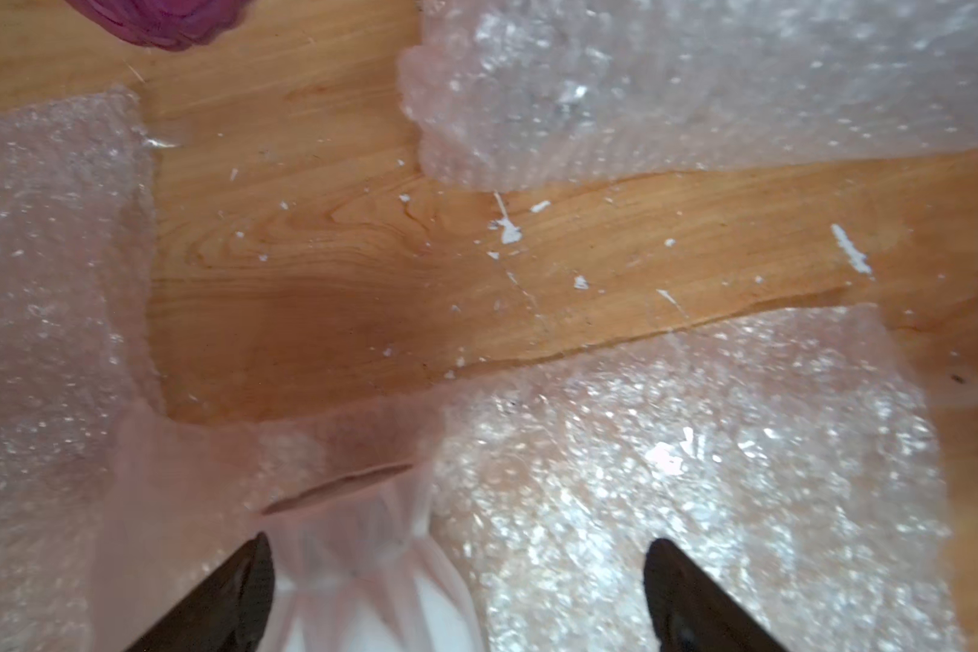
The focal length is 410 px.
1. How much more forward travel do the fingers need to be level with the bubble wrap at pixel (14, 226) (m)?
0.149 meters from the fingertips.
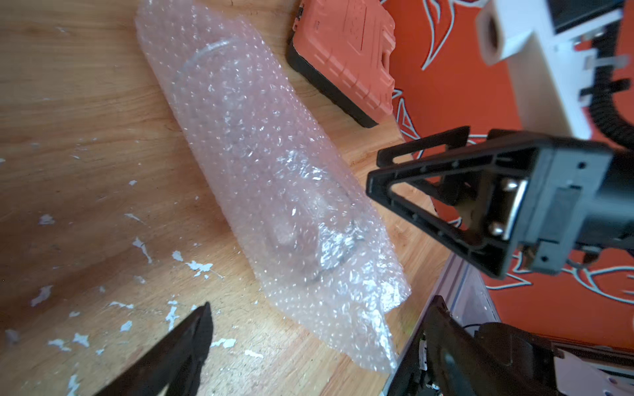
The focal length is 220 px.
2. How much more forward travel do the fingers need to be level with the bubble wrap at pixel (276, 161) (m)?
0.101 meters from the fingertips.
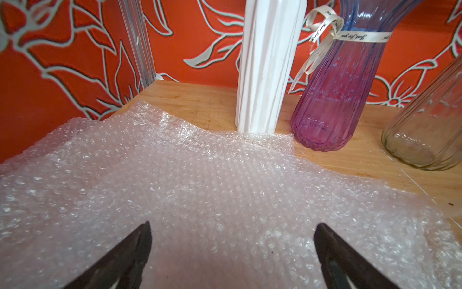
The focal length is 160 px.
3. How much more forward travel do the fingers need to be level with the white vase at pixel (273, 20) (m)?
0.172 meters from the fingertips.
